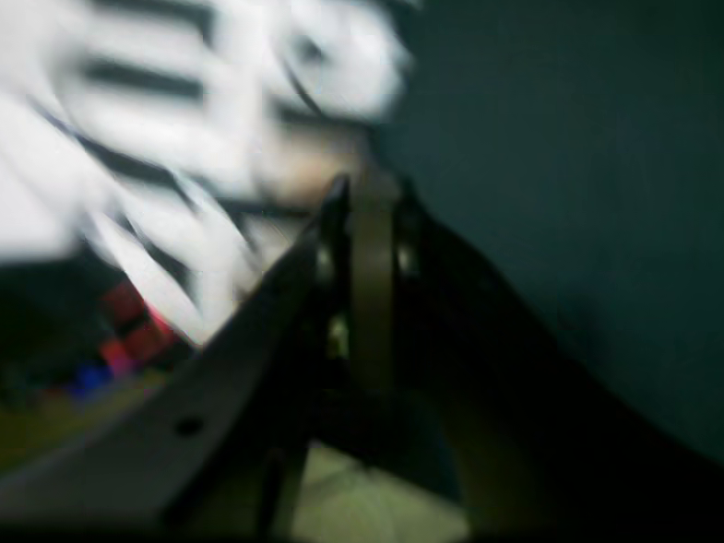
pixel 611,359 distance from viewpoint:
175 mm
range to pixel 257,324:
77 mm
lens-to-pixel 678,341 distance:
166 mm
